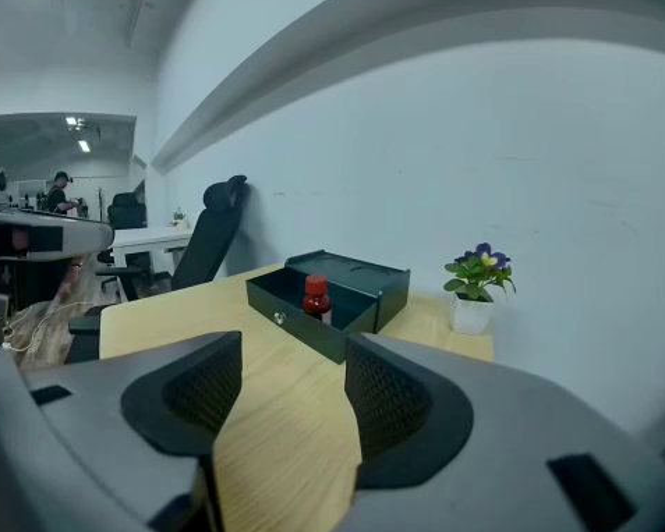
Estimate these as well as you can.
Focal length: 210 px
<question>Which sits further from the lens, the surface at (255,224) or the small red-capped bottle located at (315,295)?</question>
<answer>surface at (255,224)</answer>
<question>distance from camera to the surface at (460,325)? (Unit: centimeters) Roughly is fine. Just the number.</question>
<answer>36</answer>
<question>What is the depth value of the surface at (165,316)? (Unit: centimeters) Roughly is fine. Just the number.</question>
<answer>36</answer>
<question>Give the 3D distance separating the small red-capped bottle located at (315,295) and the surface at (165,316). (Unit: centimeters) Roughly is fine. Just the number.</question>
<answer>33</answer>
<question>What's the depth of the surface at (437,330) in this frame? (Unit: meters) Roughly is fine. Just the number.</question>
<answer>0.38</answer>
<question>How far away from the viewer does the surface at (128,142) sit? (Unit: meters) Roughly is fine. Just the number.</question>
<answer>3.41</answer>
